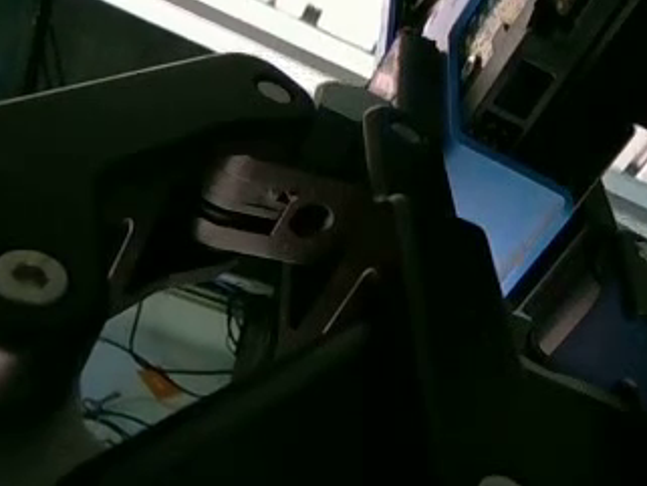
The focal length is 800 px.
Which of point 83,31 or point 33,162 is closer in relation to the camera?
point 33,162

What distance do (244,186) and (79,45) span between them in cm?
128.9

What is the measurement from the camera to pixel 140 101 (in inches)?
3.98

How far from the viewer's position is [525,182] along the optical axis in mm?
130

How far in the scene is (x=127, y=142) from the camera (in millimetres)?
94

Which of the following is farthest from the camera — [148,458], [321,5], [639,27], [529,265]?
[321,5]

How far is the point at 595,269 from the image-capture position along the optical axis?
127mm

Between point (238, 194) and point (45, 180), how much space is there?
3.0cm

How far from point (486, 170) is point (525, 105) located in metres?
0.013

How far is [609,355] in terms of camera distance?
0.109 metres

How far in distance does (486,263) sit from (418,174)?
0.060ft

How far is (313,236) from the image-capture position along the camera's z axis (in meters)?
0.114

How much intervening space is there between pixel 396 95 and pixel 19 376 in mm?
81

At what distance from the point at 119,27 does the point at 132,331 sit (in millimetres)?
531

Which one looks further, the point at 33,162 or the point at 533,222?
the point at 533,222

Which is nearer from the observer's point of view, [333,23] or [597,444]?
[597,444]

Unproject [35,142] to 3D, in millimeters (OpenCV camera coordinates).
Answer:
(-31, -11, 89)

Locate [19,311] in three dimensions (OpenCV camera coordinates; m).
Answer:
(-0.026, 0.006, 0.072)

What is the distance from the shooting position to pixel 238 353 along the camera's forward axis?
4.551 ft

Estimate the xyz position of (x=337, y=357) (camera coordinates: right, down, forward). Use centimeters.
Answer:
(0.2, 1.2, 8.4)

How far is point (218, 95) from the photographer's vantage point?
0.107 meters

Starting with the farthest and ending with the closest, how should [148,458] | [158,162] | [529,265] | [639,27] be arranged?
[529,265] > [639,27] > [158,162] > [148,458]

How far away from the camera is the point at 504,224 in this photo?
13.6 cm
